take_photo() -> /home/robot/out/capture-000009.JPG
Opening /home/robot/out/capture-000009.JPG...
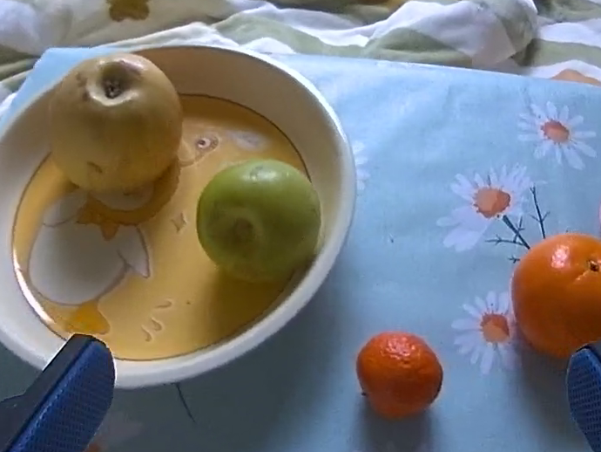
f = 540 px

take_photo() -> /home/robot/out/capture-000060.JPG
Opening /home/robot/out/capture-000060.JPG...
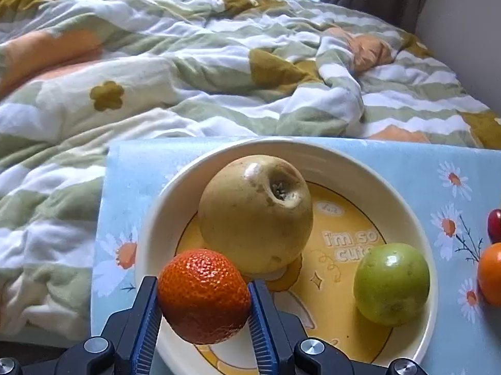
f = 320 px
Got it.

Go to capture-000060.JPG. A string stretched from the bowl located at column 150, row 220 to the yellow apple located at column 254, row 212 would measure 2.6 inches.
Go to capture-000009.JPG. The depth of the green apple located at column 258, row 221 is 8.2 inches.
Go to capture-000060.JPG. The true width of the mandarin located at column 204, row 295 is 1.2 inches.
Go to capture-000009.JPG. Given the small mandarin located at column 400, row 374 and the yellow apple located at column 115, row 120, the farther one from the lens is the yellow apple.
